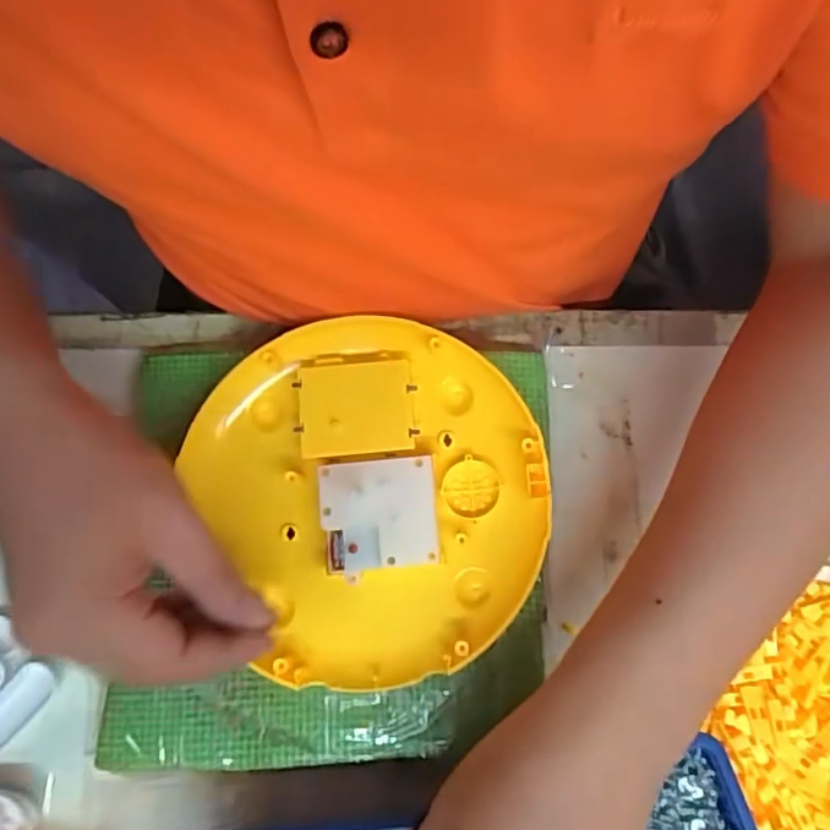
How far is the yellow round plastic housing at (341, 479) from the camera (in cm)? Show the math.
Endpoints: (174, 470), (548, 470)
True span ≈ 19.2 cm
Span in pixels = 548 - 174 = 374 px
Focal length ≈ 690 px
Depth = focal length · true span / span in pixels = 690 · 19.2 / 374 = 35.4 cm
